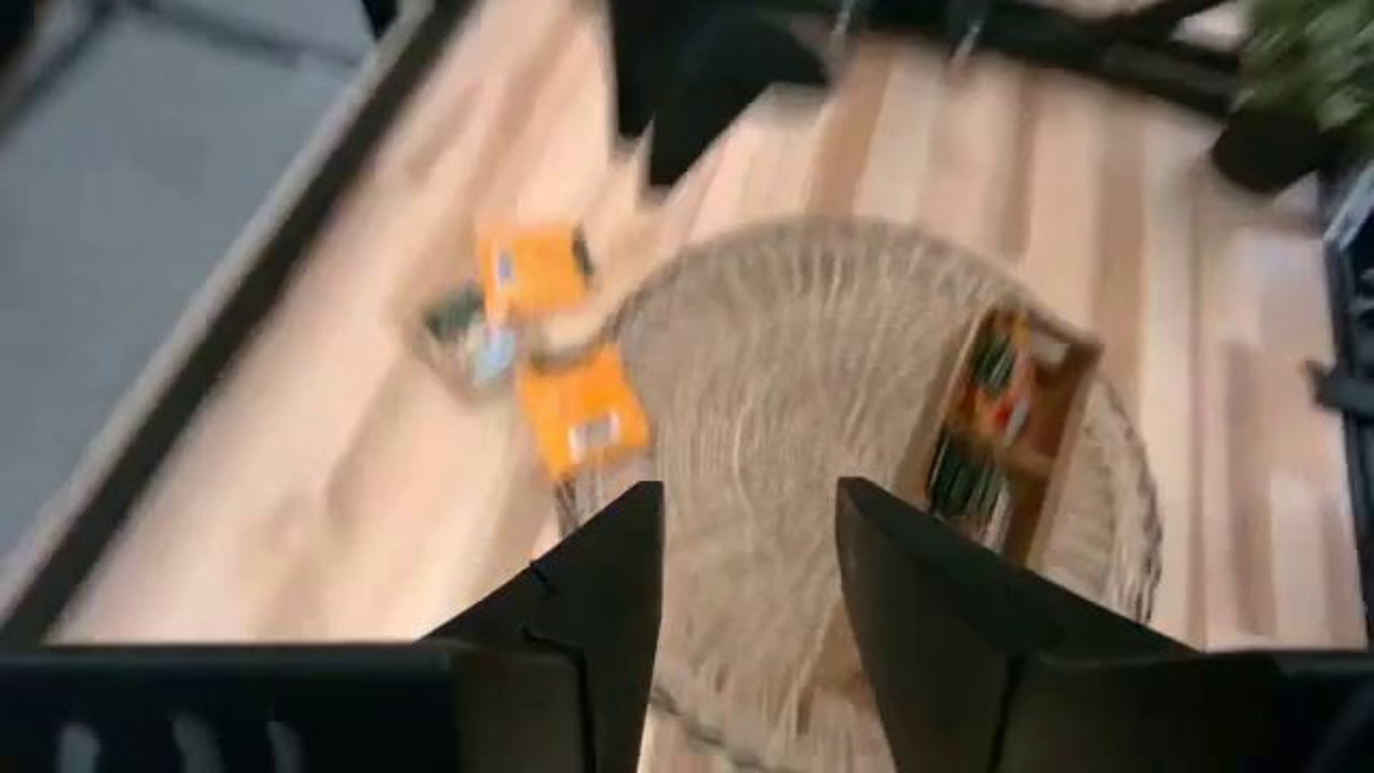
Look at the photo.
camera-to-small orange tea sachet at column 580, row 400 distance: 45 centimetres
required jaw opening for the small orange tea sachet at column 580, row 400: 7 centimetres
